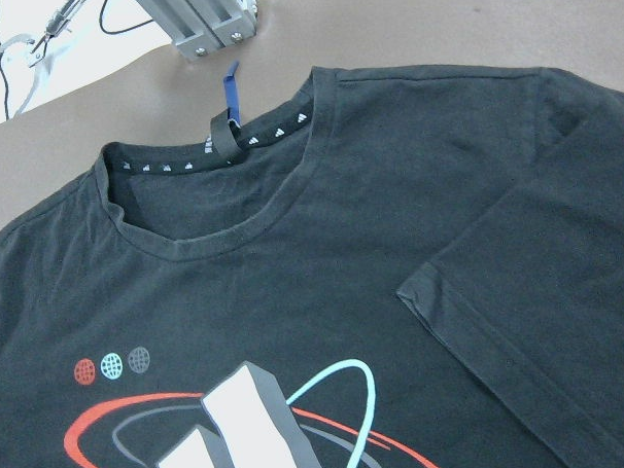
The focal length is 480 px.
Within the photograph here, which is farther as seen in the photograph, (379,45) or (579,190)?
(379,45)

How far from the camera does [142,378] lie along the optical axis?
321 mm

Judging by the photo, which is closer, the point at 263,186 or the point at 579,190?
the point at 579,190

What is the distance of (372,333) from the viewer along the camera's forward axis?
0.28m

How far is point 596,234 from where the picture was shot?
0.24 m

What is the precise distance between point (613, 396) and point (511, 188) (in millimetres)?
115

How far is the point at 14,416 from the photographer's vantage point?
1.126ft

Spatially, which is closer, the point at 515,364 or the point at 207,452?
the point at 515,364

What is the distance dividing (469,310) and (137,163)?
0.897 feet

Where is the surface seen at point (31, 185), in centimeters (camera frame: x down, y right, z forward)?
(-4.3, -25.1, 42.4)

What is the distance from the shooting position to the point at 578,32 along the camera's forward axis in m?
0.29

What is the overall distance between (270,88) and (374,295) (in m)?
0.18

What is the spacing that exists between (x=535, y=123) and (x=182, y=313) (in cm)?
25.2

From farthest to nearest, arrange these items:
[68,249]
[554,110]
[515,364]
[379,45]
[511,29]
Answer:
[68,249]
[379,45]
[511,29]
[554,110]
[515,364]

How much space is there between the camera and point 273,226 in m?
0.32

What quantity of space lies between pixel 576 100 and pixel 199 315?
10.42 inches

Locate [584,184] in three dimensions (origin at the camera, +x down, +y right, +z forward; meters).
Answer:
(-0.026, 0.141, 0.246)

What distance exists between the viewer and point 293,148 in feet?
1.09

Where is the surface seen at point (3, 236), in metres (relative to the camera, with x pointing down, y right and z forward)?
(0.002, -0.265, 0.407)

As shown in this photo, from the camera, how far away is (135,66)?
41.7cm

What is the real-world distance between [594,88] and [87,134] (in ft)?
1.27

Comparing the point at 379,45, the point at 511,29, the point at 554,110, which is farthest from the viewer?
the point at 379,45

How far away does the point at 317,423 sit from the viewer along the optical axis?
27.1cm
